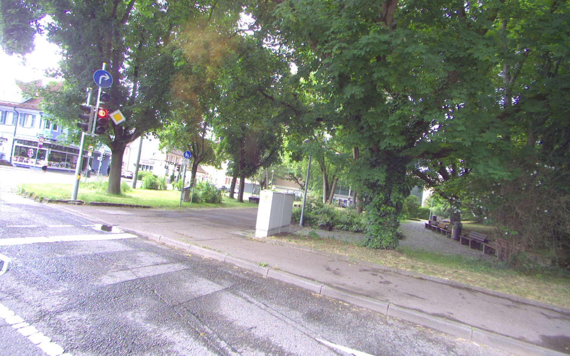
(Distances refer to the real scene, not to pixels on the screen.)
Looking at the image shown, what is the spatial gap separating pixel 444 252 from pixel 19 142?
47.7 meters

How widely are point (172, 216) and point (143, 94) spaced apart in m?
4.83

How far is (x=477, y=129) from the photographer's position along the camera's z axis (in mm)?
6370

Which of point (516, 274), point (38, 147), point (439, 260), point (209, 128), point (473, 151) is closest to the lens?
point (473, 151)

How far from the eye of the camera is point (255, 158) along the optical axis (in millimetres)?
26424

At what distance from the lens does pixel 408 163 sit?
27.8 feet

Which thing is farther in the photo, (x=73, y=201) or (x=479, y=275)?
(x=73, y=201)

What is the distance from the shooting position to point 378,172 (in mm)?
7857

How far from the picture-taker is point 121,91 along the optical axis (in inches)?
567

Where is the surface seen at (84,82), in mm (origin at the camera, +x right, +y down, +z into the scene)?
(-9303, -4608, 13506)

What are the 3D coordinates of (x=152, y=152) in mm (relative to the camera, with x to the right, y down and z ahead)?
(-26767, -6359, 58442)

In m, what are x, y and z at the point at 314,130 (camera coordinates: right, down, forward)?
(1.05, -1.95, 10.79)

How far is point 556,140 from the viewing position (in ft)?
31.3

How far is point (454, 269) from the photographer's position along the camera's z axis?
7.33 m

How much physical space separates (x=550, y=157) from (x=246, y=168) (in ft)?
68.7

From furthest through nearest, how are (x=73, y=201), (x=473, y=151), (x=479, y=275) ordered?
(x=73, y=201) → (x=479, y=275) → (x=473, y=151)

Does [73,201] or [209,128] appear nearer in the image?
[73,201]

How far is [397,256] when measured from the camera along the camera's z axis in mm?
7852

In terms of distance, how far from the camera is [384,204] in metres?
8.45

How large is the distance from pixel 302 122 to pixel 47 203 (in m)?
8.92

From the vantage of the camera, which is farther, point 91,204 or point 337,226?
point 337,226

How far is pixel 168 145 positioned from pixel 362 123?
23.1m

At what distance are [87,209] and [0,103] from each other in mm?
41581
